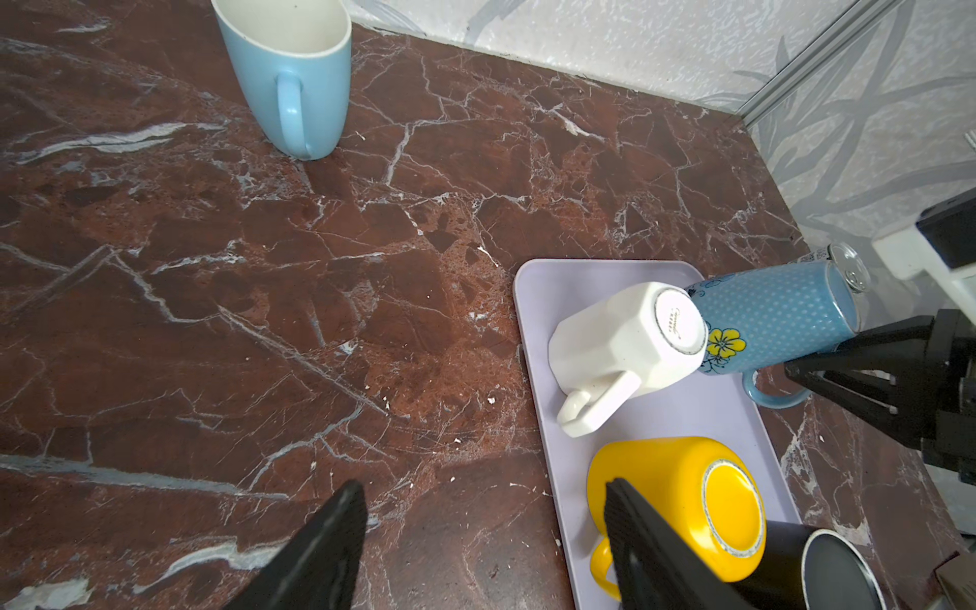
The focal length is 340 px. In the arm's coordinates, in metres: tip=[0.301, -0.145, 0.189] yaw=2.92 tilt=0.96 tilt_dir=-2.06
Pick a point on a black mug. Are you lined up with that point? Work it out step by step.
Black mug: pixel (811, 573)
Spot straight below the gripper: (396, 488)
Offset right in the image ≈ 0.254 m
Offset up in the image ≈ -0.047 m
Image right, in the arm's axes = (cos(yaw), sin(yaw)) = (cos(2.92), sin(2.92)) = (-0.976, 0.220)
Image up, in the arm's axes = (-sin(yaw), cos(yaw)) = (-0.220, -0.976)
Move = offset right · image right + offset up · image up = 0.254 · (-0.976, 0.220) + (-0.047) · (-0.220, -0.976) = (-0.238, 0.102) m
New position = tip + move = (0.301, -0.145) + (-0.238, 0.102) = (0.063, -0.043) m
Distance to move = √((-0.238)² + 0.102²) = 0.259 m
Lined up (within 0.02 m)? 0.259 ≥ 0.02, so no
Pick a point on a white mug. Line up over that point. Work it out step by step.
White mug: pixel (628, 346)
Spot straight below the gripper: (396, 488)
Offset right in the image ≈ 0.139 m
Offset up in the image ≈ 0.084 m
Image right, in the arm's axes = (cos(yaw), sin(yaw)) = (cos(2.92), sin(2.92)) = (-0.976, 0.220)
Image up, in the arm's axes = (-sin(yaw), cos(yaw)) = (-0.220, -0.976)
Move = offset right · image right + offset up · image up = 0.139 · (-0.976, 0.220) + 0.084 · (-0.220, -0.976) = (-0.154, -0.051) m
New position = tip + move = (0.301, -0.145) + (-0.154, -0.051) = (0.147, -0.196) m
Distance to move = √((-0.154)² + (-0.051)²) = 0.162 m
Already lined up (within 0.02 m)? 0.162 ≥ 0.02, so no
